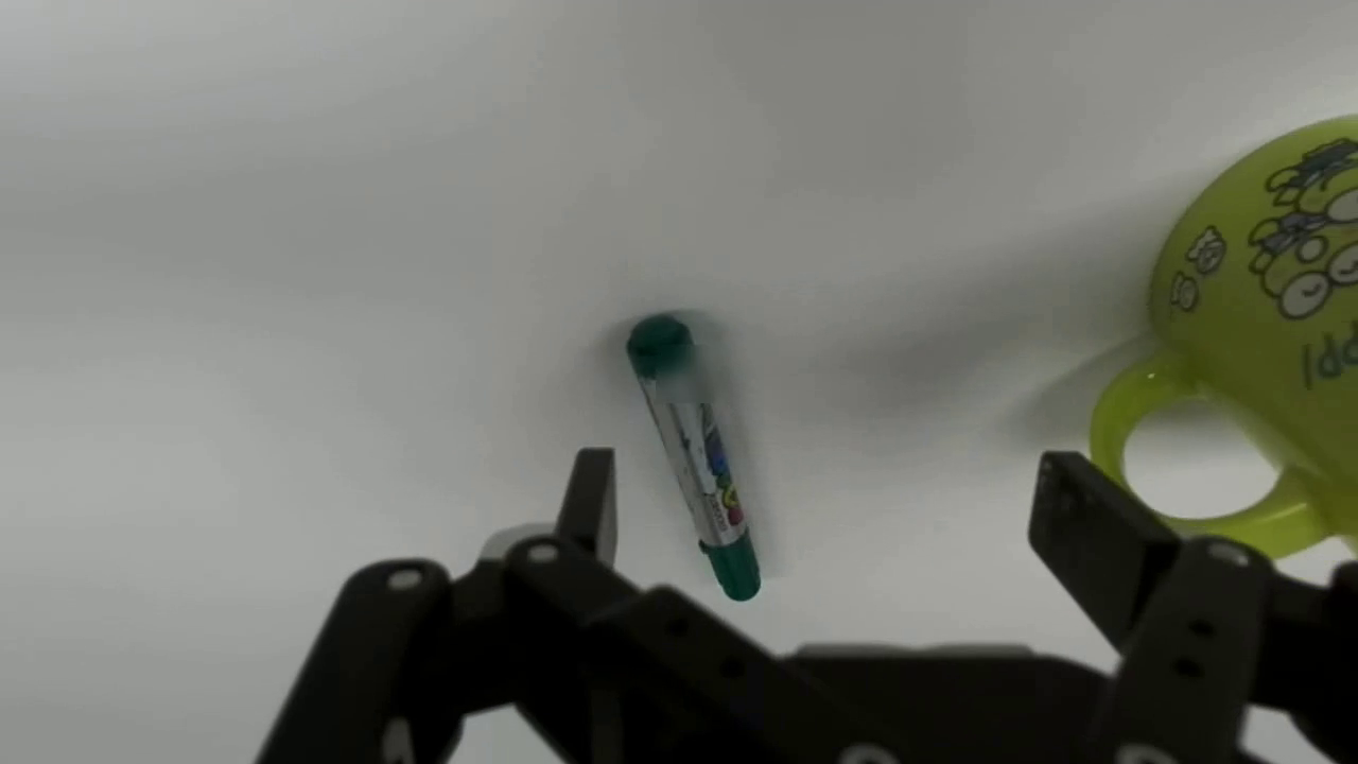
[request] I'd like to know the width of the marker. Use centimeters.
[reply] 1.9
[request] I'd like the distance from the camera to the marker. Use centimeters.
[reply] 24.9
